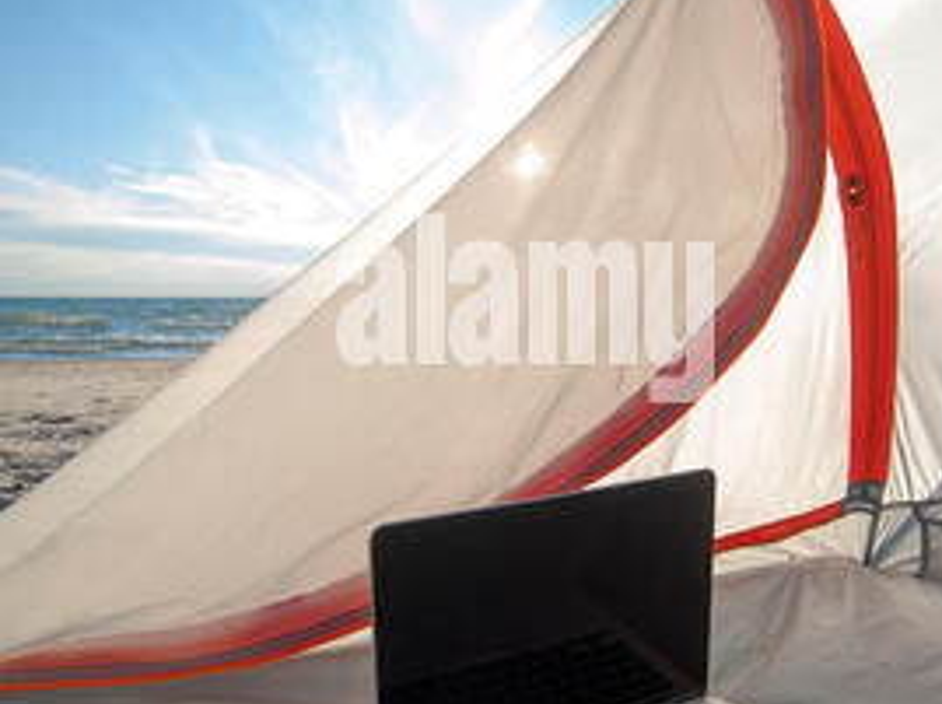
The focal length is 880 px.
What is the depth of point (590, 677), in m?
0.733
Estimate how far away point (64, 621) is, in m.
0.851
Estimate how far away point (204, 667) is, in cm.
88.6
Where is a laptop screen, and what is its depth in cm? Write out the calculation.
Location: (537, 621)
Edges: (379, 698), (709, 537)
Apparent span = √((709 − 379)² + (698 − 537)²) = 367 px
Actual span ≈ 29.5 cm
Distance = focal length × actual span / apparent span = 880 × 29.5 / 367 = 70.7 cm
